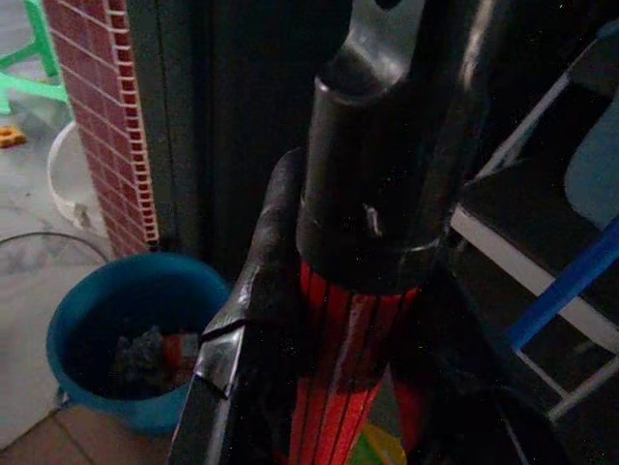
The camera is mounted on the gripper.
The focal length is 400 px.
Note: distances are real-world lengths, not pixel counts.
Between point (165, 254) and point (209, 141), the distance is 22 cm.
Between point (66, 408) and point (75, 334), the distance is 22 cm.
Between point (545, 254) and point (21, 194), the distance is 125 cm.
